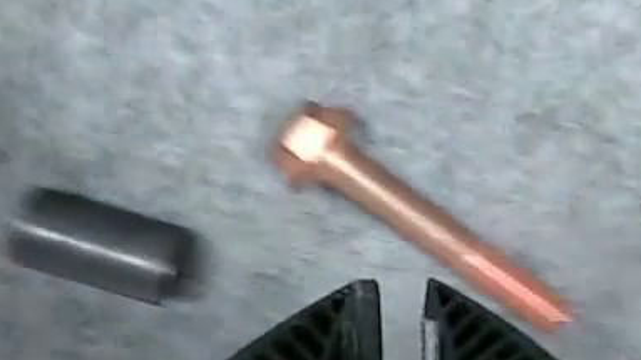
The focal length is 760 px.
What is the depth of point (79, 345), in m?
0.187
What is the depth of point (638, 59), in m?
0.140
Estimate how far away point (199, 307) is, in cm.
17.7
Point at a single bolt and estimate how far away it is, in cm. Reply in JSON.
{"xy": [417, 218], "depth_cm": 15.3}
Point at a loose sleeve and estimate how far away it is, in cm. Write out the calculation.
Pixel: (101, 246)
Endpoints: (12, 218), (205, 276)
Span in pixels = √((205 - 12)² + (276 - 218)²) = 202 px
Actual span ≈ 4.1 cm
Distance = focal length · actual span / span in pixels = 760 · 4.1 / 202 = 15.4 cm
